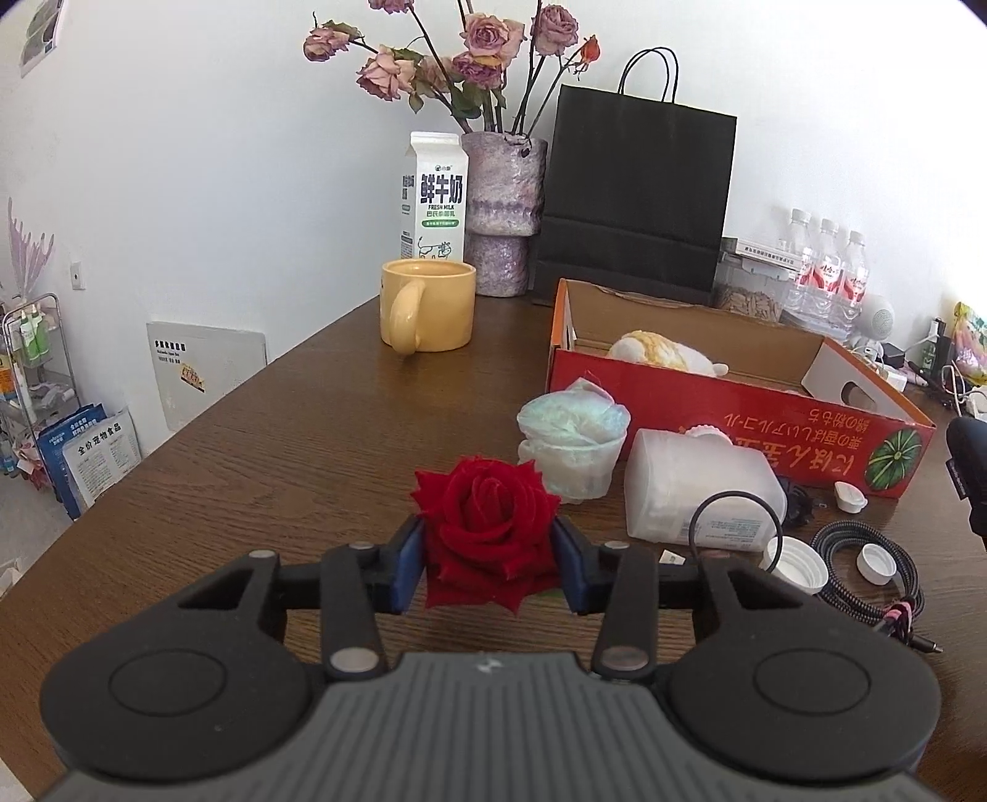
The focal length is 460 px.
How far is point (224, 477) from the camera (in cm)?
24.7
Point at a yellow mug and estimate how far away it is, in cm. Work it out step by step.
Pixel: (426, 296)
Edges: (380, 306), (473, 306)
Apparent size = 473 - 380 = 93 px
Real size: about 9.1 cm
Depth = focal length * real size / apparent size = 460 * 9.1 / 93 = 45.0 cm
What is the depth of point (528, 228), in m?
0.609
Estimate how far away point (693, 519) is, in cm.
20.4
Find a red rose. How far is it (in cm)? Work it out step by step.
Pixel: (488, 513)
Edges: (484, 603), (486, 459)
Apparent size = sqrt((486 - 484)^2 + (603 - 459)^2) = 144 px
Real size: about 4.4 cm
Depth = focal length * real size / apparent size = 460 * 4.4 / 144 = 14.1 cm
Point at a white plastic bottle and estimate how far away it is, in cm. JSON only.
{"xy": [796, 240], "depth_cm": 58.9}
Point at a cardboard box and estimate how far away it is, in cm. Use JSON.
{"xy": [824, 419], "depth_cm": 25.4}
